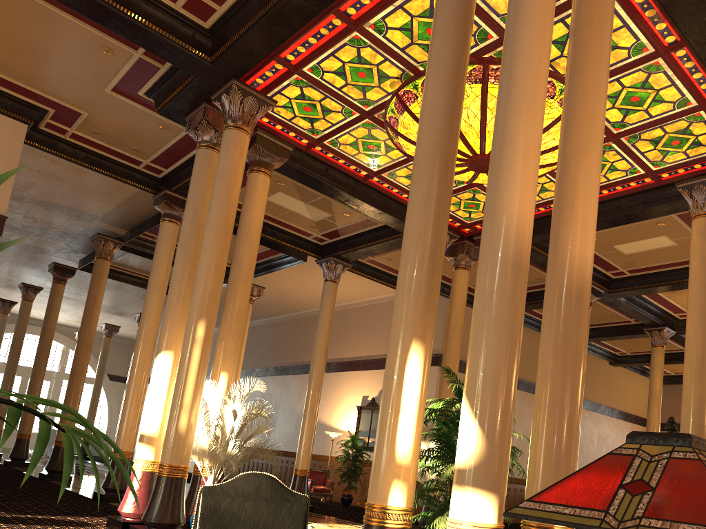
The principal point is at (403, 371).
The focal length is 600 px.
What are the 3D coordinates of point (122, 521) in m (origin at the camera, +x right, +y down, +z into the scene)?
(-3.43, 1.88, 7.46)

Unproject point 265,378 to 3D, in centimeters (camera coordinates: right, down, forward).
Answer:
(-507, 27, 2253)

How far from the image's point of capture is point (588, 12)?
494 cm

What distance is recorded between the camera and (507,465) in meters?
3.85

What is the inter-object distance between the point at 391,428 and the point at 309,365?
16.4 m

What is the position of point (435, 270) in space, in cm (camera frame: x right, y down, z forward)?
(26, -78, 464)

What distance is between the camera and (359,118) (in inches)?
346

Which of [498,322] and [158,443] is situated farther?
[158,443]

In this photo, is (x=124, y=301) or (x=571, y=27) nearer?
(x=571, y=27)

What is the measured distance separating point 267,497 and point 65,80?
28.6 feet

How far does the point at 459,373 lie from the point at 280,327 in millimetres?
8704

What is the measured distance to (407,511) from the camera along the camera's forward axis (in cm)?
437

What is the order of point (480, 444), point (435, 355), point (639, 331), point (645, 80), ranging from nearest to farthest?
point (480, 444) < point (645, 80) < point (435, 355) < point (639, 331)

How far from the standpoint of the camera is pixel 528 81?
4.19m

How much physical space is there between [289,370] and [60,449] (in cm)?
867

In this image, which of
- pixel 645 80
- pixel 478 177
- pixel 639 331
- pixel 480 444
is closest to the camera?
pixel 480 444

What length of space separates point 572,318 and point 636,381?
68.6 ft

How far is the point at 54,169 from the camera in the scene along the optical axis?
39.8ft

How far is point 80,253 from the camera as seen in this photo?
58.1ft

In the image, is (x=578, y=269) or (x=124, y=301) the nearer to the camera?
(x=578, y=269)

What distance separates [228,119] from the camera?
793 centimetres

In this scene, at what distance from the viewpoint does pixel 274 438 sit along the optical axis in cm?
2121

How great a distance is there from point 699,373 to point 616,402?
48.8ft
